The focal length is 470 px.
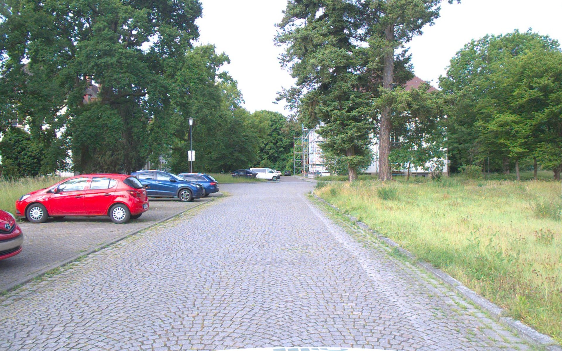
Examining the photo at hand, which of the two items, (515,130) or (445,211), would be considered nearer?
(445,211)

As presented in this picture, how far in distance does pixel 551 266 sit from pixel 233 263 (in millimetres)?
4651

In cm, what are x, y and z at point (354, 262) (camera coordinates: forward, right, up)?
(765, 111, -139)

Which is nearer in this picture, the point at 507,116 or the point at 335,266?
the point at 335,266

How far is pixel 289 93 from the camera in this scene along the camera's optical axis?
135 ft

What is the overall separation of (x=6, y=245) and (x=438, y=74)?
6233 cm

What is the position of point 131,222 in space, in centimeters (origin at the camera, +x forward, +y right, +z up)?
(1485, -485, -149)

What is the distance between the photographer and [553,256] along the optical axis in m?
7.47

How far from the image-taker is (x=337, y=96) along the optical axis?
37.2 m

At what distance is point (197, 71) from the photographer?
4501cm

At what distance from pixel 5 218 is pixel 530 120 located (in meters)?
40.1

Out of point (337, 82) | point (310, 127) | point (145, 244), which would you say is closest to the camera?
point (145, 244)

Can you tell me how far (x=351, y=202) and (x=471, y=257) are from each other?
38.5 ft

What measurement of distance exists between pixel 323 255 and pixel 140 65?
3895cm

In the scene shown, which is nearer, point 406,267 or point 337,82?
point 406,267

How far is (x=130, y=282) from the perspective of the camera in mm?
6553

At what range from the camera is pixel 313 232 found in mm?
11526

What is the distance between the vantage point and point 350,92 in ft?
120

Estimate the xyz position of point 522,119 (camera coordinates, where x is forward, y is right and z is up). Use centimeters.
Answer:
(4058, 2031, 434)

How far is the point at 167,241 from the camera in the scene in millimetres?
10330

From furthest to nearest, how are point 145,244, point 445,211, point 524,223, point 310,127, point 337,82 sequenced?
1. point 310,127
2. point 337,82
3. point 445,211
4. point 524,223
5. point 145,244

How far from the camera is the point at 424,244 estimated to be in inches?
329

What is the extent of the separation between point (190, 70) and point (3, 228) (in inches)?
1537
